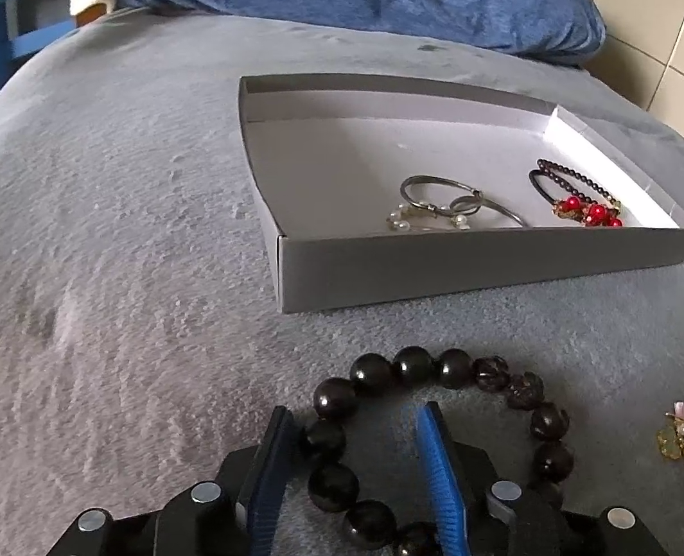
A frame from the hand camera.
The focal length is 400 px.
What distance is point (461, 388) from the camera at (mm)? 130 millimetres
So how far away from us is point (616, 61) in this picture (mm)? 1240 millimetres
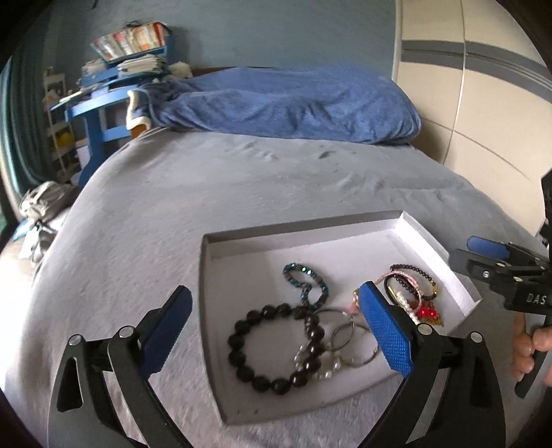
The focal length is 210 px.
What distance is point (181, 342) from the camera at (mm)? 158 millimetres
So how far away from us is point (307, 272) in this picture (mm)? 233 millimetres
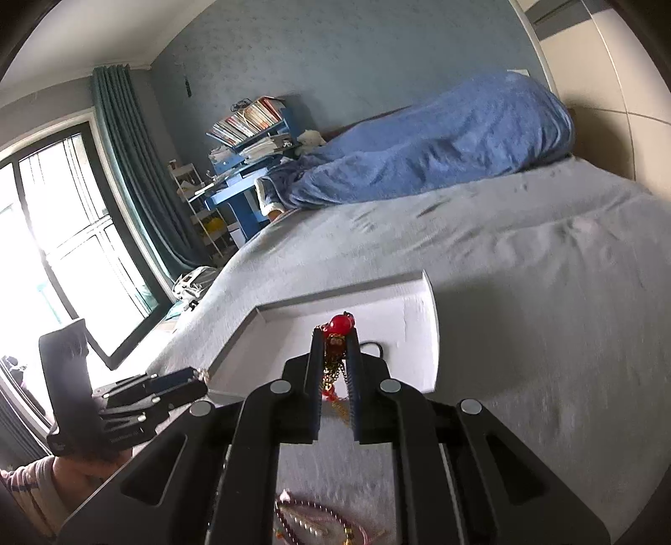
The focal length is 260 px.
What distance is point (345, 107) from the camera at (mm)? 1506 millimetres
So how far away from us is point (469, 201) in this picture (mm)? 579 millimetres
